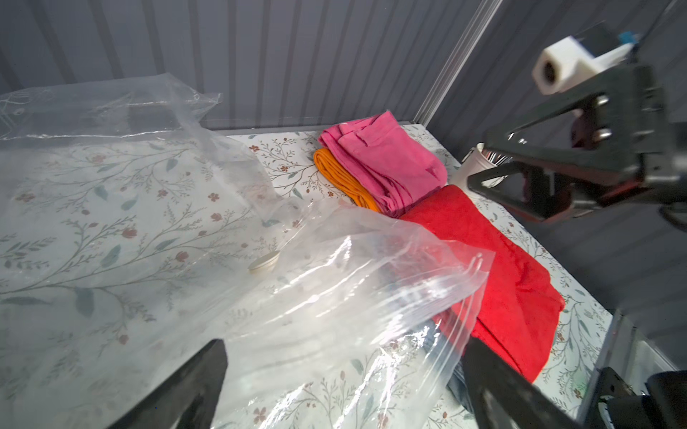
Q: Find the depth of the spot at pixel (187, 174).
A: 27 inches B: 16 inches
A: B: 16 inches
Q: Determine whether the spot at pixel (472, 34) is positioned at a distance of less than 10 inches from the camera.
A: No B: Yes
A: A: No
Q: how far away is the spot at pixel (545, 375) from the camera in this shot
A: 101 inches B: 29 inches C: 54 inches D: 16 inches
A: D: 16 inches
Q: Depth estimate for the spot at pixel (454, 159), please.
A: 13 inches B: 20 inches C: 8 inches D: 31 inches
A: D: 31 inches
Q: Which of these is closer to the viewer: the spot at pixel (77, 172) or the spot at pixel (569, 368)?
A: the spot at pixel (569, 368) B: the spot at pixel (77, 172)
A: B: the spot at pixel (77, 172)
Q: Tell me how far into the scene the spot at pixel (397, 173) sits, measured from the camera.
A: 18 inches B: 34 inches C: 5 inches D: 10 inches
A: A: 18 inches
